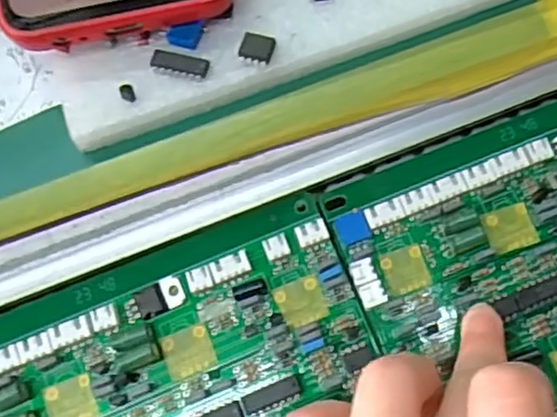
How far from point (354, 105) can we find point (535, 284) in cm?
8.5

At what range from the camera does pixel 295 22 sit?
22.5 centimetres

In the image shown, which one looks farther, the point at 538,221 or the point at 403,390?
the point at 538,221

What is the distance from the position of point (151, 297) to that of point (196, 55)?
0.270ft

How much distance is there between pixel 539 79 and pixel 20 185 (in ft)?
0.604

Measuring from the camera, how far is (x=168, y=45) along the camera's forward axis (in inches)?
8.88

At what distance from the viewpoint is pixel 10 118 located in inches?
9.26

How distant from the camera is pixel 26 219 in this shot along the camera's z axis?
21.7 centimetres

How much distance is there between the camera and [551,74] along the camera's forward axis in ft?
0.756

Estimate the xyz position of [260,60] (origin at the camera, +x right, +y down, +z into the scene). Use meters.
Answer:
(-0.006, -0.049, 0.218)

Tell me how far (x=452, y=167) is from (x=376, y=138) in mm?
28

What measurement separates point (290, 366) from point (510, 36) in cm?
13.6

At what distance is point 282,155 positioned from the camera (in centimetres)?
22.5

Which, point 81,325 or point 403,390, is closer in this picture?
point 403,390

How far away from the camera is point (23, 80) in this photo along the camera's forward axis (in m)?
0.239

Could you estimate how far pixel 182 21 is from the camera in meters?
0.223

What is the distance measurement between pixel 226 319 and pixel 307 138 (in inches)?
2.64

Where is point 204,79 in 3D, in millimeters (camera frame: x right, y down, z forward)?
(-24, -43, 220)

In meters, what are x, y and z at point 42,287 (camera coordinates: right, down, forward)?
(-0.077, 0.026, 0.221)

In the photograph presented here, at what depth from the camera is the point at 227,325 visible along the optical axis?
0.722 ft
